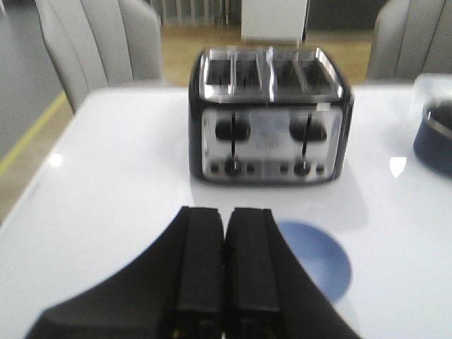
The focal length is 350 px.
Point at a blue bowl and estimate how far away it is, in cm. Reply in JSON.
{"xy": [314, 260], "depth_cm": 47.0}
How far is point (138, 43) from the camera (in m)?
1.558
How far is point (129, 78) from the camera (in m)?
1.627
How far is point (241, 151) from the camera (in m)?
0.558
